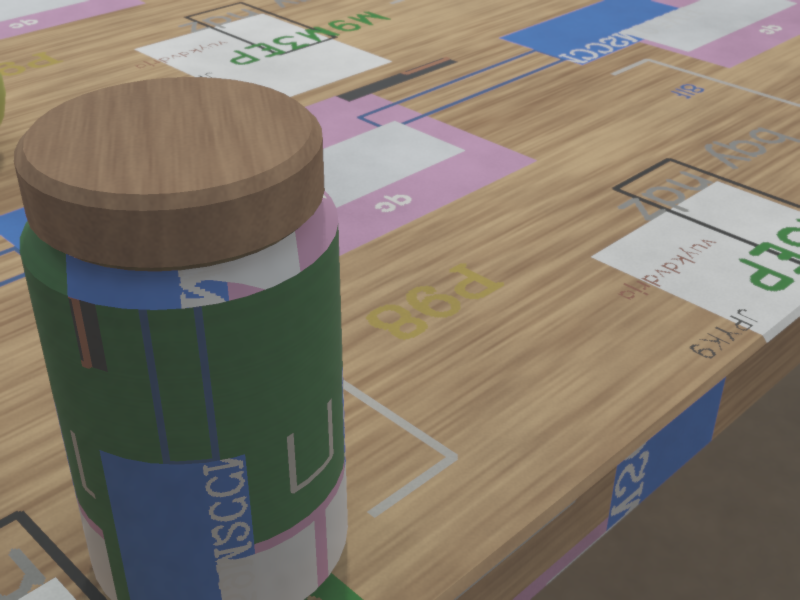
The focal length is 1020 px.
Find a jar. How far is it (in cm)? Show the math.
Pixel: (191, 334)
Endpoints: (42, 349), (341, 332)
Apparent span = sqrt((341 - 42)^2 + (349 - 332)^2) = 299 px
Physical span: about 5.8 cm
Distance from the camera = focal length * physical span / apparent span = 1020 * 5.8 / 299 = 19.8 cm
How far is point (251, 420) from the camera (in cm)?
19.5
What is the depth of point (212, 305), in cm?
17.8
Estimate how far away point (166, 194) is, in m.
0.169
